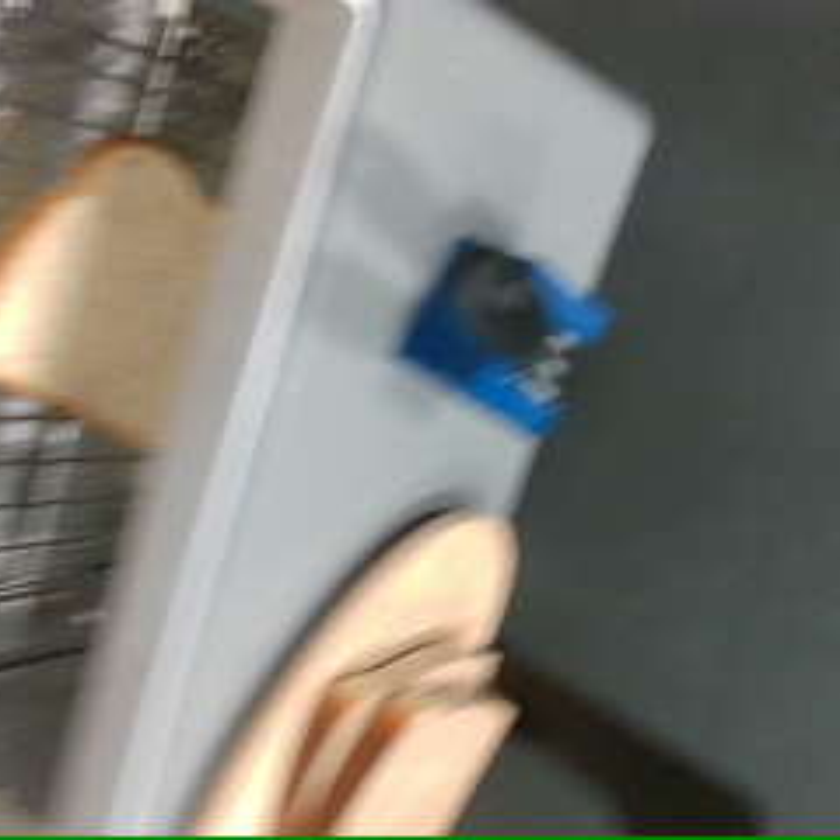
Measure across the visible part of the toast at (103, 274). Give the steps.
Real span ~ 9.7 cm
Edges: (49, 404), (158, 146)
Apparent span = sqrt((158 - 49)**2 + (404 - 146)**2) = 280 px
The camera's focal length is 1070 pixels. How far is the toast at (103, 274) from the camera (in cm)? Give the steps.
Depth = focal length * real span / apparent span = 1070 * 9.7 / 280 = 37.1 cm
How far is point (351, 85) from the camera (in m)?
0.292
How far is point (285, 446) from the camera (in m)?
0.330
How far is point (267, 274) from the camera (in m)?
0.303
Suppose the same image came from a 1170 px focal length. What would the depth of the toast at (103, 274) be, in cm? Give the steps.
Depth = focal length * real span / apparent span = 1170 * 9.7 / 280 = 40.5 cm
